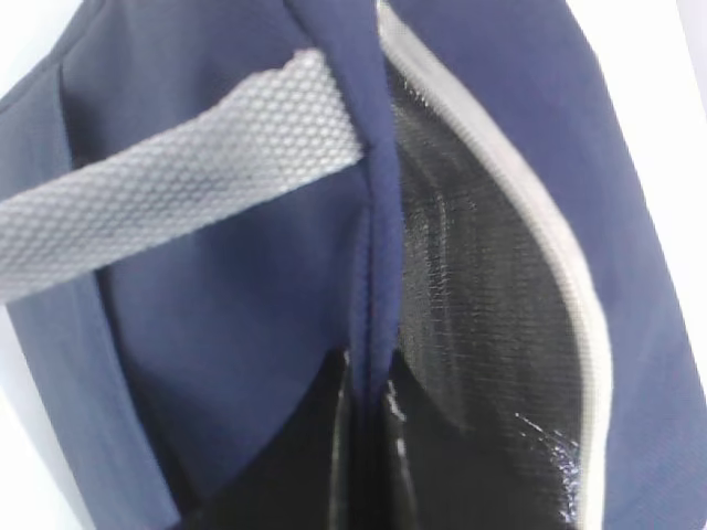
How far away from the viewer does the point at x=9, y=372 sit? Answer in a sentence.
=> The picture puts the point at x=9, y=372 at a depth of 24.2 centimetres.
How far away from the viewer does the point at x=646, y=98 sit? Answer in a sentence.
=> The picture puts the point at x=646, y=98 at a depth of 60.7 centimetres.
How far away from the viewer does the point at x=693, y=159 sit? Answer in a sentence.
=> The picture puts the point at x=693, y=159 at a depth of 65.7 centimetres.
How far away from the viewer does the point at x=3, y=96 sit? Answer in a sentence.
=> The picture puts the point at x=3, y=96 at a depth of 22.8 centimetres.
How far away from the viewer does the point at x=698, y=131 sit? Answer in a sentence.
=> The picture puts the point at x=698, y=131 at a depth of 67.6 centimetres.
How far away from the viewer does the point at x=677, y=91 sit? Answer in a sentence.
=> The picture puts the point at x=677, y=91 at a depth of 65.5 centimetres.
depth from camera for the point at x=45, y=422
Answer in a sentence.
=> Relative to the camera, the point at x=45, y=422 sits at a depth of 24.8 centimetres.
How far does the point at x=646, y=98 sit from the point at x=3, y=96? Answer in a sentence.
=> In the real scene, the point at x=3, y=96 and the point at x=646, y=98 are separated by 61.2 centimetres, point to point.
